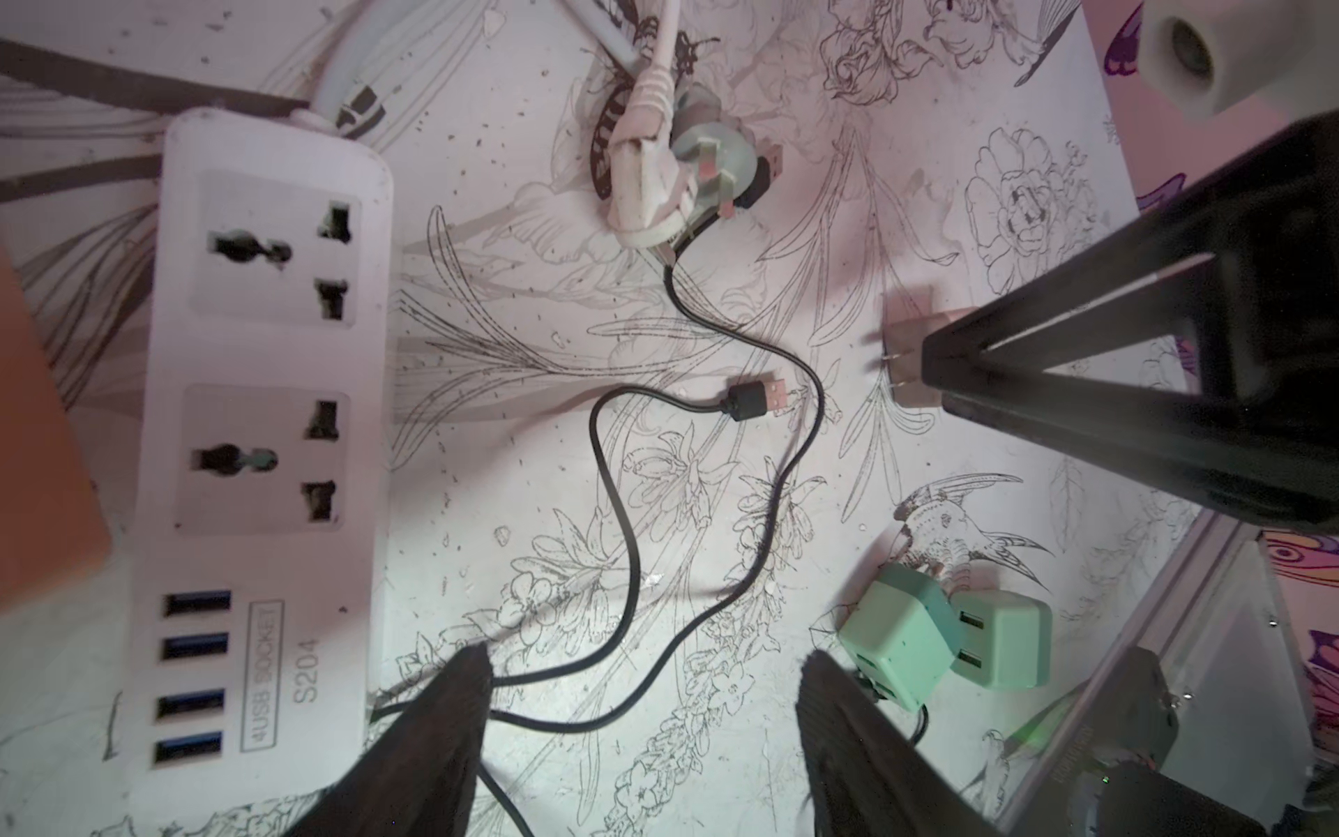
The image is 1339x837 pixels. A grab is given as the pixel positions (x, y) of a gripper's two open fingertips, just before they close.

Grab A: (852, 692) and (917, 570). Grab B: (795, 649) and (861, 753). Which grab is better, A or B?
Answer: A

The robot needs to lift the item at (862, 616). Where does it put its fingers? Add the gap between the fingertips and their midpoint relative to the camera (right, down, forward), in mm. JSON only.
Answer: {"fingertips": [[833, 687], [930, 569]], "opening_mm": 79, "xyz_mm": [117, 99, 230]}

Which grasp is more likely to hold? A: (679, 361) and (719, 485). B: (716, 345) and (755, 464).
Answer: B

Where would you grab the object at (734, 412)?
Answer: [[709, 335], [752, 476]]

